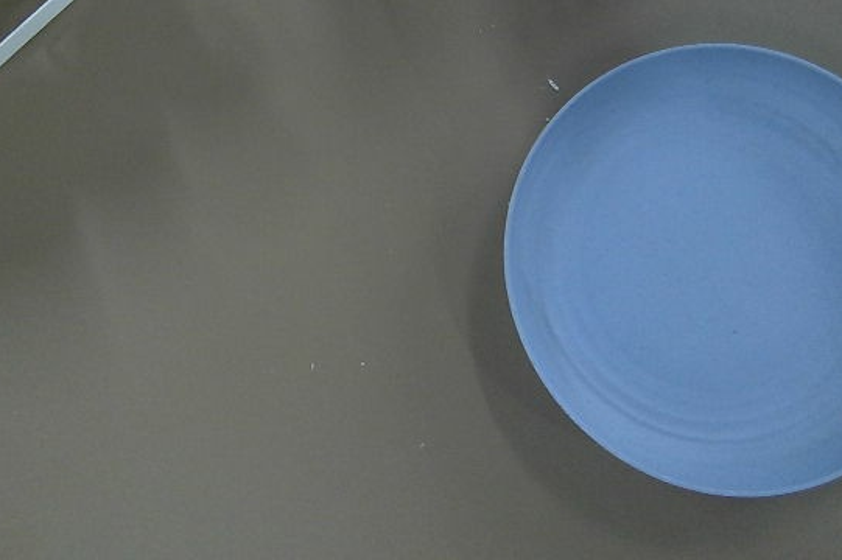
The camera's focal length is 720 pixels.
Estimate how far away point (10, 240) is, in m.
0.404
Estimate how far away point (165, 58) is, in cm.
41.7
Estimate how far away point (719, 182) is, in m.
0.392
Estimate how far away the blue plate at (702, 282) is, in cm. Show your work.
Real span ~ 22.2 cm
Edges: (680, 47), (680, 486)
Apparent span = 486 - 47 = 439 px
Distance = focal length * real span / apparent span = 720 * 22.2 / 439 = 36.4 cm
